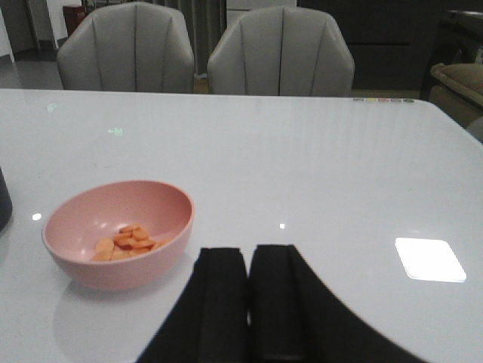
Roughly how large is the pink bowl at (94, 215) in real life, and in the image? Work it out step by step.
Physical size: about 12.5 cm
Opposite edges: (51, 253), (192, 218)
Size in pixels = sqrt((192 - 51)^2 + (253 - 218)^2) = 145 px
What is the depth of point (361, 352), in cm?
6.4
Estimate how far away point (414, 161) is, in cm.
56.5
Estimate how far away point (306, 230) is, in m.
0.417
